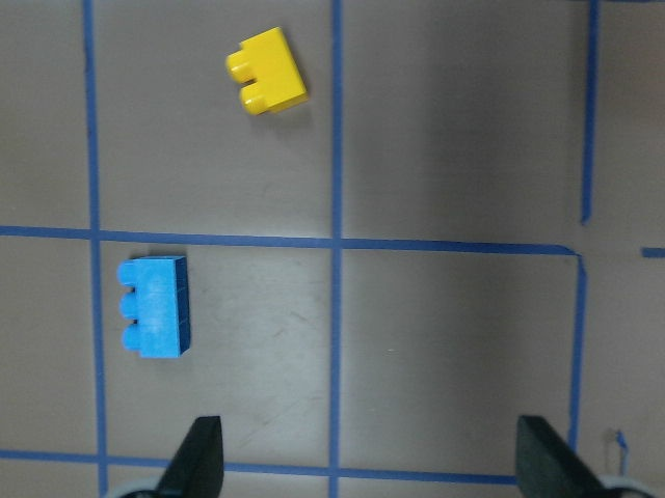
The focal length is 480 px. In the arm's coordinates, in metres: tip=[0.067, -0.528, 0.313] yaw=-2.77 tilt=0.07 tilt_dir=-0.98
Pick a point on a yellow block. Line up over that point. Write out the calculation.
Yellow block: at (264, 61)
Where the gripper would land: (355, 293)
Error right in the picture ≈ -0.078 m
Error up in the picture ≈ 0.214 m
Picture right, in the arm's axes = (cos(yaw), sin(yaw)) = (cos(-2.77), sin(-2.77)) = (-0.932, -0.363)
Picture up, in the arm's axes = (-sin(yaw), cos(yaw)) = (0.363, -0.932)
Move = error right · picture right + error up · picture up = -0.078 · (-0.932, -0.363) + 0.214 · (0.363, -0.932) = (0.150, -0.171) m
Goal = tip + move = (0.067, -0.528) + (0.150, -0.171) = (0.217, -0.699) m
Distance to move = √(0.150² + (-0.171)²) = 0.227 m
Already lined up (within 0.02 m)? 0.227 ≥ 0.02, so no
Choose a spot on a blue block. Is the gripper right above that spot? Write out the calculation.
Blue block: at (158, 303)
Where the gripper would land: (355, 293)
Error right in the picture ≈ -0.185 m
Error up in the picture ≈ -0.002 m
Picture right, in the arm's axes = (cos(yaw), sin(yaw)) = (cos(-2.77), sin(-2.77)) = (-0.932, -0.363)
Picture up, in the arm's axes = (-sin(yaw), cos(yaw)) = (0.363, -0.932)
Move = error right · picture right + error up · picture up = -0.185 · (-0.932, -0.363) + (-0.002) · (0.363, -0.932) = (0.172, 0.069) m
Goal = tip + move = (0.067, -0.528) + (0.172, 0.069) = (0.239, -0.459) m
Distance to move = √(0.172² + 0.069²) = 0.185 m
Lined up (within 0.02 m)? 0.185 ≥ 0.02, so no
